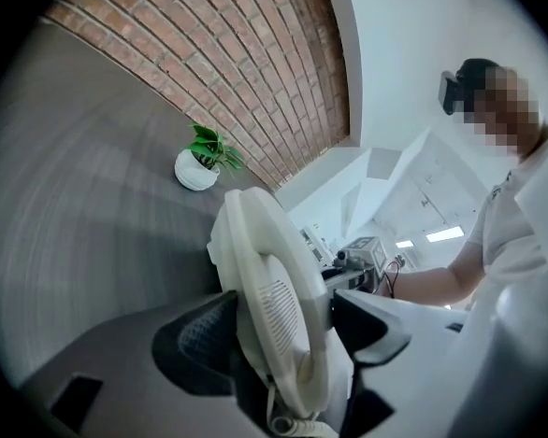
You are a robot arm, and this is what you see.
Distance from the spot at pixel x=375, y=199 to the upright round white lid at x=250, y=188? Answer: I can't tell, because I don't see any upright round white lid.
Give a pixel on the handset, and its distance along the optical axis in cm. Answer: x=273, y=289, 10.8 centimeters
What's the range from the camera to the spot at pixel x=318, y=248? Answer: Around 159.3 centimeters.
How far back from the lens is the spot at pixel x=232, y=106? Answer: About 44.1 centimeters from the camera.
